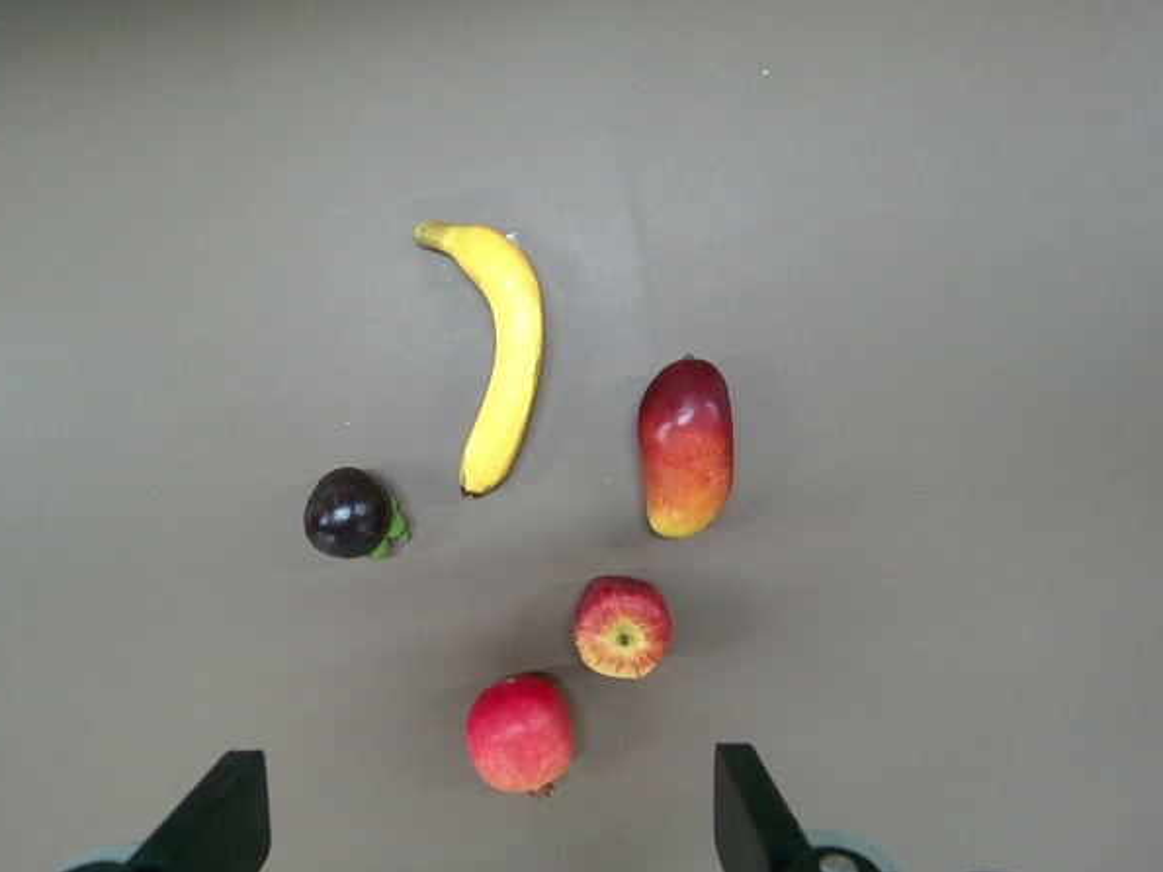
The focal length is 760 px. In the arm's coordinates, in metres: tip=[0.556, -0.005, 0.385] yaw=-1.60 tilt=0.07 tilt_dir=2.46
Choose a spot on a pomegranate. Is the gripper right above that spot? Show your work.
Pomegranate: pixel (518, 734)
Spot straight below the gripper: (551, 486)
Error right in the picture ≈ -0.023 m
Error up in the picture ≈ -0.159 m
Picture right, in the arm's axes = (cos(yaw), sin(yaw)) = (cos(-1.60), sin(-1.60)) = (-0.029, -1.000)
Picture up, in the arm's axes = (-sin(yaw), cos(yaw)) = (1.000, -0.029)
Move = error right × picture right + error up × picture up = -0.023 × (-0.029, -1.000) + (-0.159) × (1.000, -0.029) = (-0.158, 0.028) m
New position = tip + move = (0.556, -0.005) + (-0.158, 0.028) = (0.398, 0.023) m
Length of the move = √((-0.158)² + 0.028²) = 0.160 m
Lined up (within 0.02 m)? 0.160 ≥ 0.02, so no
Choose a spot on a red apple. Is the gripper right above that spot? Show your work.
Red apple: pixel (622, 624)
Spot straight below the gripper: (551, 486)
Error right in the picture ≈ 0.046 m
Error up in the picture ≈ -0.082 m
Picture right, in the arm's axes = (cos(yaw), sin(yaw)) = (cos(-1.60), sin(-1.60)) = (-0.029, -1.000)
Picture up, in the arm's axes = (-sin(yaw), cos(yaw)) = (1.000, -0.029)
Move = error right × picture right + error up × picture up = 0.046 × (-0.029, -1.000) + (-0.082) × (1.000, -0.029) = (-0.083, -0.044) m
New position = tip + move = (0.556, -0.005) + (-0.083, -0.044) = (0.473, -0.049) m
Length of the move = √((-0.083)² + (-0.044)²) = 0.094 m
Lined up (within 0.02 m)? 0.094 ≥ 0.02, so no
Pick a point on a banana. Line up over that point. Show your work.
Banana: pixel (495, 264)
Spot straight below the gripper: (551, 486)
Error right in the picture ≈ -0.034 m
Error up in the picture ≈ 0.154 m
Picture right, in the arm's axes = (cos(yaw), sin(yaw)) = (cos(-1.60), sin(-1.60)) = (-0.029, -1.000)
Picture up, in the arm's axes = (-sin(yaw), cos(yaw)) = (1.000, -0.029)
Move = error right × picture right + error up × picture up = -0.034 × (-0.029, -1.000) + 0.154 × (1.000, -0.029) = (0.155, 0.030) m
New position = tip + move = (0.556, -0.005) + (0.155, 0.030) = (0.711, 0.025) m
Length of the move = √(0.155² + 0.030²) = 0.158 m
Lined up before the move (within 0.02 m)? 0.158 ≥ 0.02, so no
